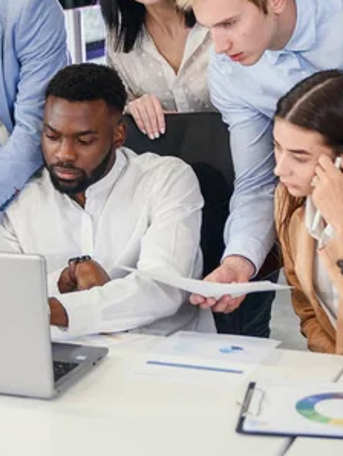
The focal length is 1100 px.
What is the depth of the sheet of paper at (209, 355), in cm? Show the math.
Edges: (140, 370), (278, 342)
True span ~ 24.4 cm
Span in pixels = sqrt((278 - 140)**2 + (370 - 342)**2) = 141 px
Distance from the camera = focal length * true span / span in pixels = 1100 * 24.4 / 141 = 190.4 cm
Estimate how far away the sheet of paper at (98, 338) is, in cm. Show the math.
Edges: (50, 336), (156, 340)
True span ~ 19.6 cm
Span in pixels = sqrt((156 - 50)**2 + (340 - 336)**2) = 106 px
Distance from the camera = focal length * true span / span in pixels = 1100 * 19.6 / 106 = 203.4 cm
